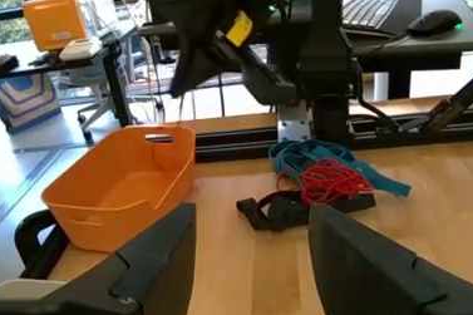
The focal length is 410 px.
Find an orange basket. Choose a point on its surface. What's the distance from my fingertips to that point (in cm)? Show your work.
Where the fingertips would meet: pixel (257, 219), depth ≈ 11.0 cm
Orange basket: pixel (128, 182), depth ≈ 62.1 cm
Ahead = object depth - fingertip depth = 62.1 - 11.0 = 51.1 cm
Right of the fingertips ≈ -14.9 cm
Down from the fingertips ≈ 3.3 cm
Total distance = sqrt(ahead^2 + right^2 + down^2) = sqrt(51.1^2 + (-14.9)^2 + 3.3^2) = 53.3 cm
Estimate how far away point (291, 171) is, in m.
0.548
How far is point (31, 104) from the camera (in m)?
3.335
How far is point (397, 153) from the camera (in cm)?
58.0
